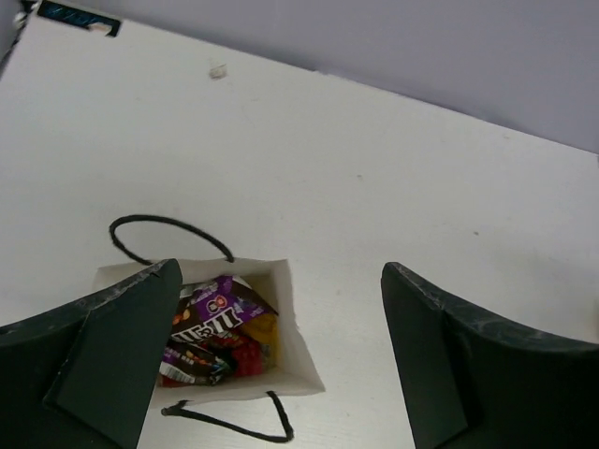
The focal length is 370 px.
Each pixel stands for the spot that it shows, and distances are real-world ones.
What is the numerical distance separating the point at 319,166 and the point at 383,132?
0.130m

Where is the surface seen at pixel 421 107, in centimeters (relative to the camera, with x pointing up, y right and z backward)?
(20.6, 22.0, -62.2)

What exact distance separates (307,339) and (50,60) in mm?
515

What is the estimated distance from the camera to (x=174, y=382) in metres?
0.365

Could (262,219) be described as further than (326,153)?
No

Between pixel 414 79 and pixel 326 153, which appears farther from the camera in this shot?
pixel 414 79

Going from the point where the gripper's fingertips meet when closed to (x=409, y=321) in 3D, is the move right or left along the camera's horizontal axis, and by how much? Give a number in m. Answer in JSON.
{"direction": "right", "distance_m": 0.042}

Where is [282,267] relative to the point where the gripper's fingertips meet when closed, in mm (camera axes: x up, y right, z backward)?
(-12, -2, -118)

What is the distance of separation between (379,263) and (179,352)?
295 millimetres

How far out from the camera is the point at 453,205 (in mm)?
578

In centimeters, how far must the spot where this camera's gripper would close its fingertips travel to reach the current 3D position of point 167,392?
28.7

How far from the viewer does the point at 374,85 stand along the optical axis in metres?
0.618

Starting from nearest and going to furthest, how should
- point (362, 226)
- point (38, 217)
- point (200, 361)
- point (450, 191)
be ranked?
point (200, 361)
point (38, 217)
point (362, 226)
point (450, 191)

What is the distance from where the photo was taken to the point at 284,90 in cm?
57.1

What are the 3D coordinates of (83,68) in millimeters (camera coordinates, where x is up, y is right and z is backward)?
(223, -292, -508)

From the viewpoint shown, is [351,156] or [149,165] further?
[351,156]

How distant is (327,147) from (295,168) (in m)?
0.064

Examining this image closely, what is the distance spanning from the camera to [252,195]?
0.509 meters

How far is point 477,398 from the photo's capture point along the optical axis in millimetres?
72

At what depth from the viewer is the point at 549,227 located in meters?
0.609

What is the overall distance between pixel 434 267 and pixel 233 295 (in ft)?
1.117

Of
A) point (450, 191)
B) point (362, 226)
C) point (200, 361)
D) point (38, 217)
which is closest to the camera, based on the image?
point (200, 361)

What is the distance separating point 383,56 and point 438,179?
0.685ft

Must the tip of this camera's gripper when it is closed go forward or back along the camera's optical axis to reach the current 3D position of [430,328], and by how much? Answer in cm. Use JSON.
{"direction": "back", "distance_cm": 5.3}

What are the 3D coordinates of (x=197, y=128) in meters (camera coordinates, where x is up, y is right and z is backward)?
(0.141, -0.134, -0.520)

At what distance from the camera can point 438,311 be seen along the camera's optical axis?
0.300ft

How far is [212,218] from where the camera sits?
1.599ft
